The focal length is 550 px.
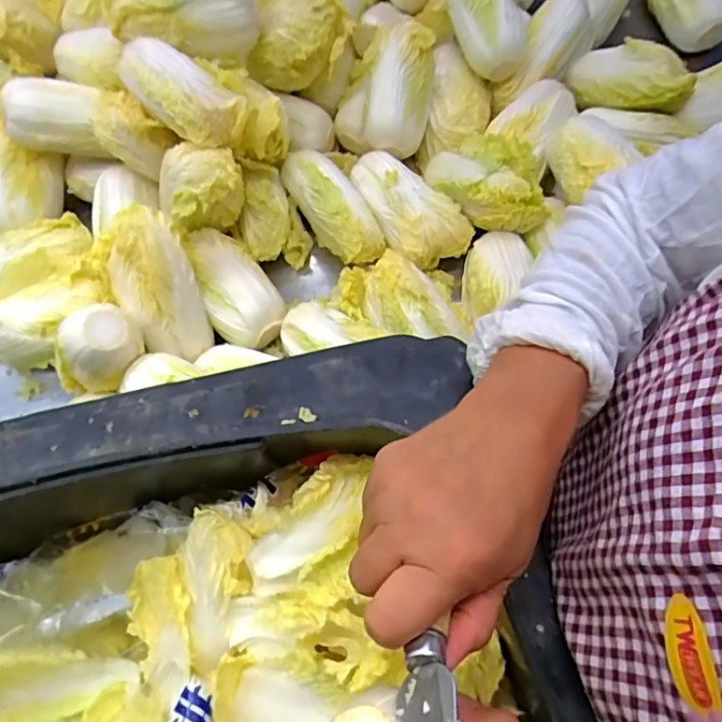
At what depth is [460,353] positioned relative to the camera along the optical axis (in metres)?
0.396

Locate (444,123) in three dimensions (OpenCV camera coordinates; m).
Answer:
(0.086, -0.245, 0.572)

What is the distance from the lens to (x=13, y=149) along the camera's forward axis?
56.4 cm

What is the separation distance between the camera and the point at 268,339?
1.767 ft

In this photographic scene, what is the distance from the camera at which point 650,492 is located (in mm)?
255

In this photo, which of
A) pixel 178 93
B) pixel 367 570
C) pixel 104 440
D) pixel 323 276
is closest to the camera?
pixel 367 570

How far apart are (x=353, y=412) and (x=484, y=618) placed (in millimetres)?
170

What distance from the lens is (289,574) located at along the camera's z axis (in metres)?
0.401

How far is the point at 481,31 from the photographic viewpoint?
52.7 cm

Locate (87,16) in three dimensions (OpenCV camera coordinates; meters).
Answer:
(-0.275, -0.346, 0.557)

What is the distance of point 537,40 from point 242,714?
2.186 feet

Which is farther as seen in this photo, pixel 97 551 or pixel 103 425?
pixel 97 551

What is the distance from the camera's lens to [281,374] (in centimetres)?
40.6

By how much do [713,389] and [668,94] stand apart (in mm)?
423

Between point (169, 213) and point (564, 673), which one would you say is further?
point (169, 213)

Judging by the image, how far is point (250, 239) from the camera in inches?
21.95

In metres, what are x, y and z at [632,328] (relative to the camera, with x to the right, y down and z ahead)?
(0.156, -0.019, 0.318)

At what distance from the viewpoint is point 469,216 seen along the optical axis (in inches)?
21.29

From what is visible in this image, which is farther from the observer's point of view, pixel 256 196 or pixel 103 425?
pixel 256 196

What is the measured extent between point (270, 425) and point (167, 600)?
16.1 centimetres

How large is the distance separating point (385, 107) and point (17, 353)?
430 mm

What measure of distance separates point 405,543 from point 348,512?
0.202 meters

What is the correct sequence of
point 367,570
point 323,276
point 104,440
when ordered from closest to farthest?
1. point 367,570
2. point 104,440
3. point 323,276
